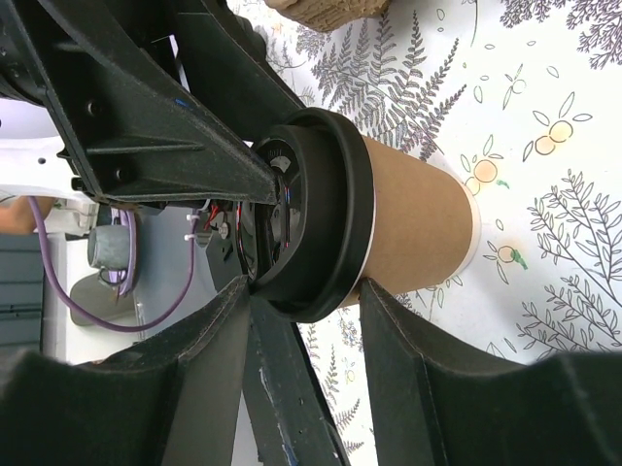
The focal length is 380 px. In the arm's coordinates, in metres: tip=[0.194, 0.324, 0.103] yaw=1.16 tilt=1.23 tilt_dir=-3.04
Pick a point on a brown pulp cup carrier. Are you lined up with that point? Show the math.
Brown pulp cup carrier: at (321, 15)
Going straight down, the gripper lands at: (307, 286)
Offset right in the picture: about -0.042 m, after correcting for the viewing angle (in raw pixels, the point is right of the landing spot)
Offset up in the picture: about 0.154 m
Picture right, in the arm's axes = (cos(yaw), sin(yaw)) = (cos(1.16), sin(1.16)) = (0.399, 0.917)
Picture up, in the arm's axes = (-sin(yaw), cos(yaw)) = (-0.917, 0.399)
Move = offset right * picture right + offset up * picture up = -0.042 * (0.399, 0.917) + 0.154 * (-0.917, 0.399) = (-0.158, 0.023) m
Target = tip + move = (0.194, 0.324) + (-0.158, 0.023) = (0.036, 0.347) m
Length of the move = sqrt((-0.158)^2 + 0.023^2) = 0.160 m
Lined up (within 0.02 m)? 0.160 >= 0.02, so no
